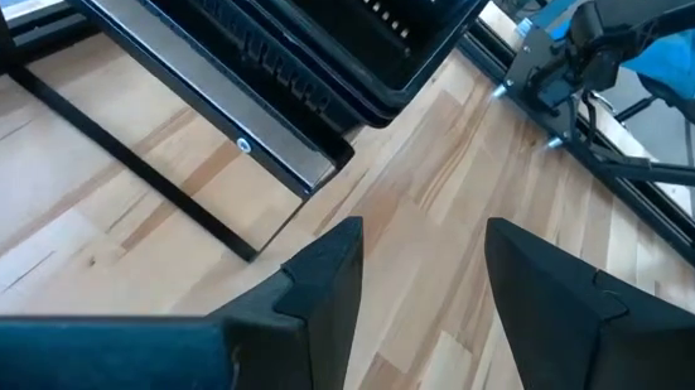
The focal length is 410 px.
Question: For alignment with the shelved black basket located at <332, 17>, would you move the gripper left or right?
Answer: left

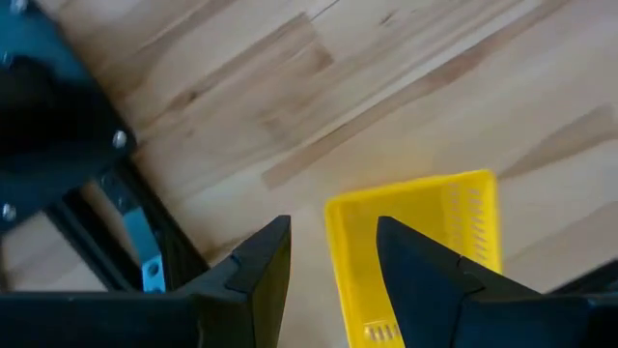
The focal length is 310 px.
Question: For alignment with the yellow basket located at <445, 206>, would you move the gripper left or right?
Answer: right

